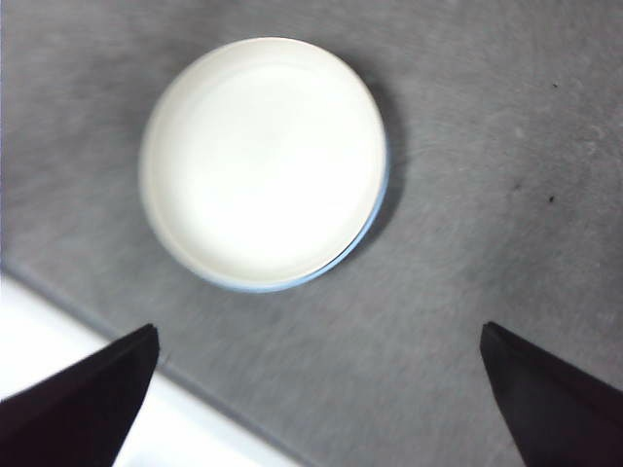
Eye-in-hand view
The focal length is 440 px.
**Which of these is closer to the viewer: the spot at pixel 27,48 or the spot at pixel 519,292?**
spot at pixel 519,292

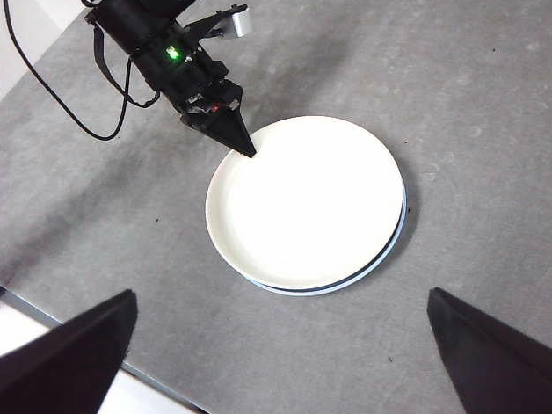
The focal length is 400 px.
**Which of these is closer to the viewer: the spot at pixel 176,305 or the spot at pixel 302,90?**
spot at pixel 176,305

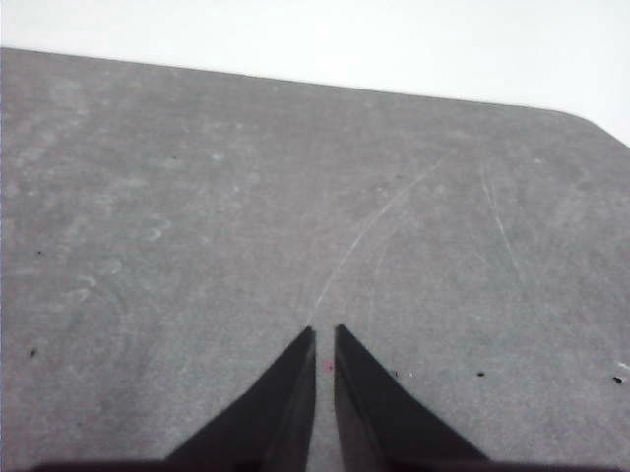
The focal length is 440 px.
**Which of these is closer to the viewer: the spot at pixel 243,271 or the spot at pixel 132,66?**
spot at pixel 243,271

